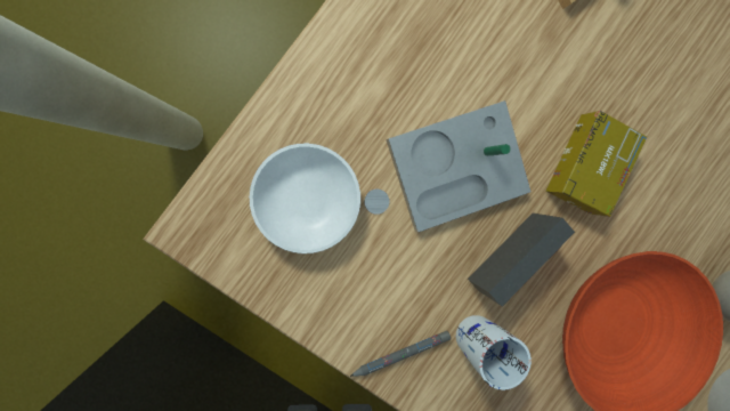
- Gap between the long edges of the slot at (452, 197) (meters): 0.031
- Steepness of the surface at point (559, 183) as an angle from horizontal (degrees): 89
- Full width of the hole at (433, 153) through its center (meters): 0.046
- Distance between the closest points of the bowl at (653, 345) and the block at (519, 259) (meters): 0.051
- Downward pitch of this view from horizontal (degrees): 81
